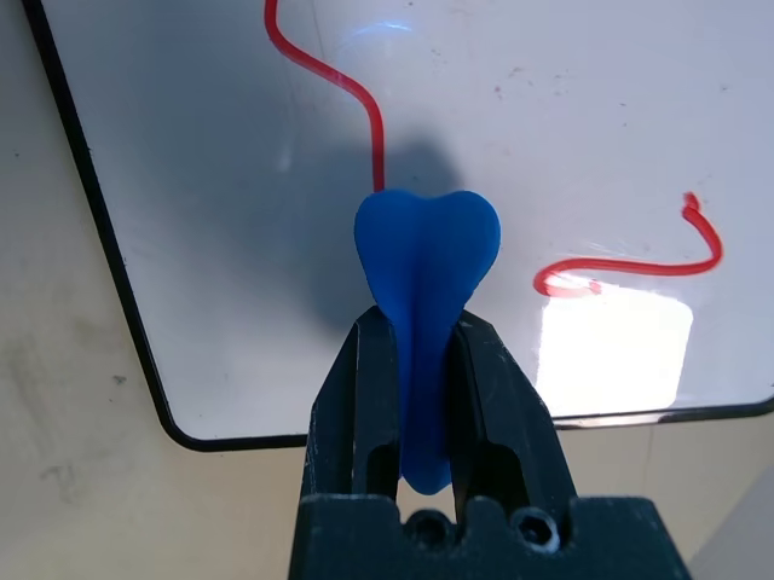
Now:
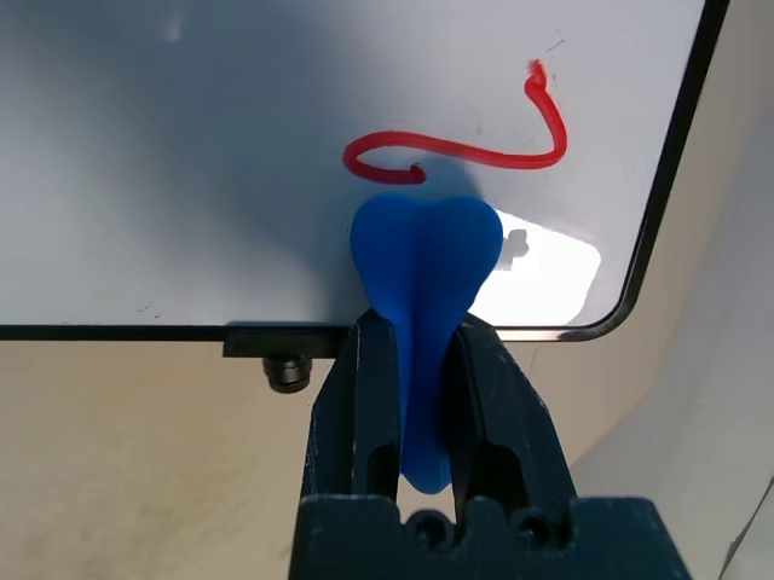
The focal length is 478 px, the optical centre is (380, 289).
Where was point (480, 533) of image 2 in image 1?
on the gripper
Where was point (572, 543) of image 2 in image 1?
on the gripper
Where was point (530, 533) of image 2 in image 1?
on the gripper
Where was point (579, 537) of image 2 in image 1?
on the gripper
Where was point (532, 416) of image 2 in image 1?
on the gripper
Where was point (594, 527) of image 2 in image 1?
on the gripper
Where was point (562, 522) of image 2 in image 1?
on the gripper
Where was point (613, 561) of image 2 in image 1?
on the gripper
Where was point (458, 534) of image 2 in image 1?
on the gripper
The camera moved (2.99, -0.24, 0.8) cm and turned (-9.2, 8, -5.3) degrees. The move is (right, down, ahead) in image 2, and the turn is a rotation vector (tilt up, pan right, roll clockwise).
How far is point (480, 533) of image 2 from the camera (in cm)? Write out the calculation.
Same point in image 1: it moves with the camera, so can't triangulate
Estimated depth ≈ 6.1 cm
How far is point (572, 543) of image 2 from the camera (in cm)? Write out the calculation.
Same point in image 1: it moves with the camera, so can't triangulate
Estimated depth ≈ 6.0 cm
